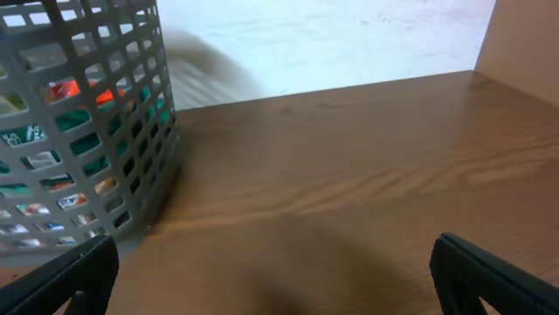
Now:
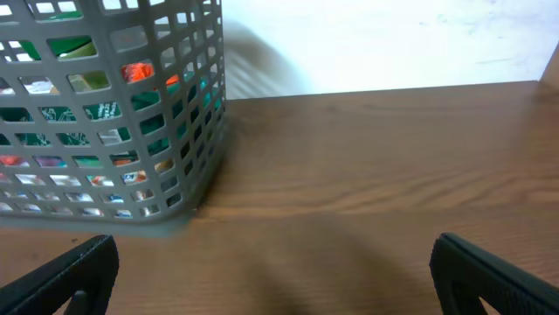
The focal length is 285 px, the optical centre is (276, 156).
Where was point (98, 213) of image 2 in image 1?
[37, 243]
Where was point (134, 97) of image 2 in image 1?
[61, 117]
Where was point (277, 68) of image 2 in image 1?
[230, 74]
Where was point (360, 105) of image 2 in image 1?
[314, 105]
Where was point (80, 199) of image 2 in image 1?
[14, 230]
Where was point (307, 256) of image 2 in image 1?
[266, 261]
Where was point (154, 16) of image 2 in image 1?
[70, 32]
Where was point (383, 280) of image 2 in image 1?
[339, 275]
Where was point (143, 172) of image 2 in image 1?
[83, 195]
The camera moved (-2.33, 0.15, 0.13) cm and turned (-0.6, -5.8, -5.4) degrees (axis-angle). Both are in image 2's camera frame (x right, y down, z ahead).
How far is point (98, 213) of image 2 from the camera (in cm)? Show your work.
In image 1: (37, 243)
Lens distortion: small
With the camera's turn undone = (37, 243) rotated by (0.6, 5.8, 5.4) degrees = (77, 214)
Shift in x = 77 - 98 = -21 px
Pixels from centre = 77 - 276 = -199 px
Depth = (focal length · move right - pixels from centre · move ahead) / shift = (285 · (-2.33) - (-199) · 0.13) / (-21) = (-664.05 - (-25.87)) / (-21) = -638.18 / (-21) = 30.4 cm
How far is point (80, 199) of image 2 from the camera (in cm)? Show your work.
In image 1: (14, 230)
Lens distortion: small
With the camera's turn undone = (14, 230) rotated by (0.6, 5.8, 5.4) degrees = (58, 199)
Shift in x = 58 - 80 = -22 px
Pixels from centre = 58 - 276 = -218 px
Depth = (focal length · move right - pixels from centre · move ahead) / shift = (285 · (-2.33) - (-218) · 0.13) / (-22) = (-664.05 - (-28.34)) / (-22) = -635.71 / (-22) = 28.9 cm
